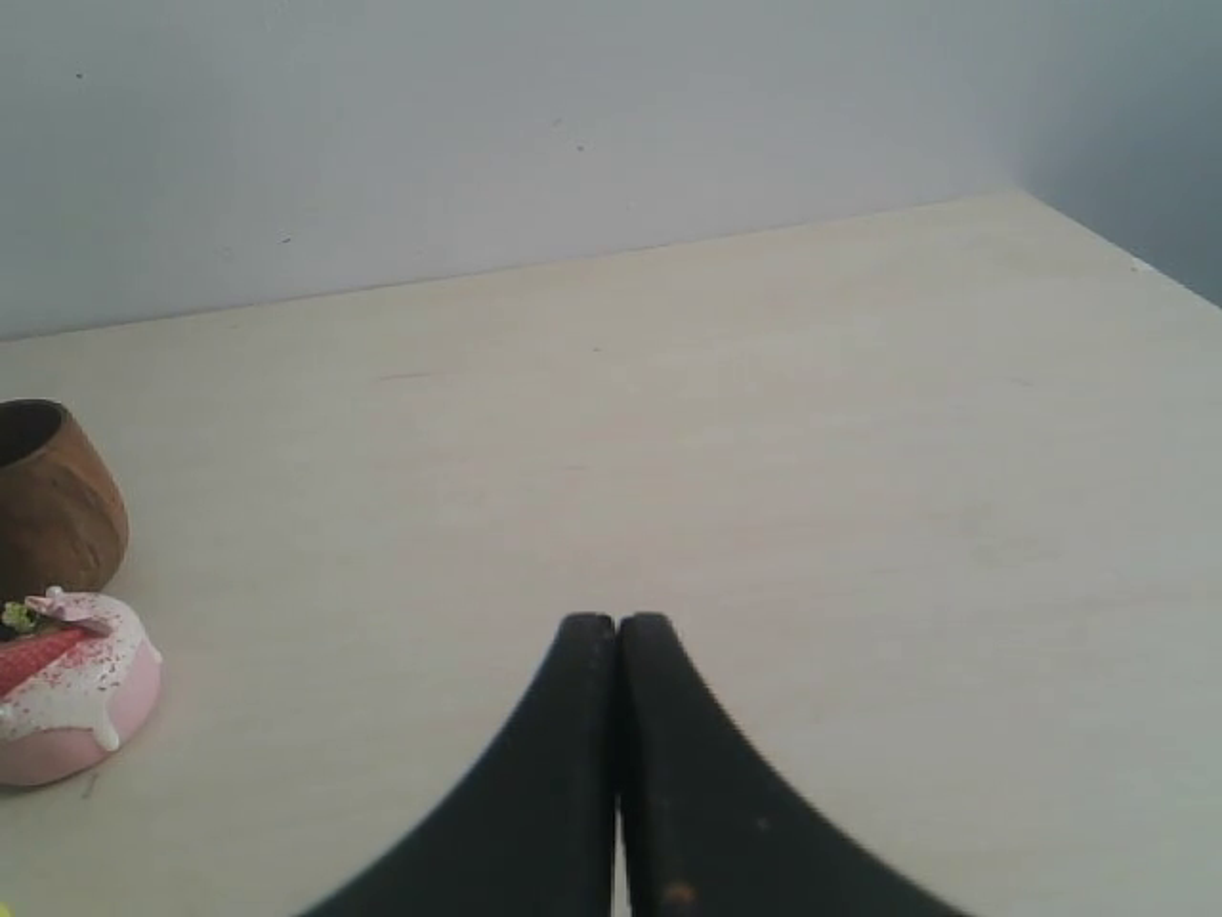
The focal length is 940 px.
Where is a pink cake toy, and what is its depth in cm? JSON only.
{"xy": [79, 658], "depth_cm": 32.5}
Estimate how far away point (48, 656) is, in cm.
32.2
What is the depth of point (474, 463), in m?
0.474
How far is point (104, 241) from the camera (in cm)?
63.0
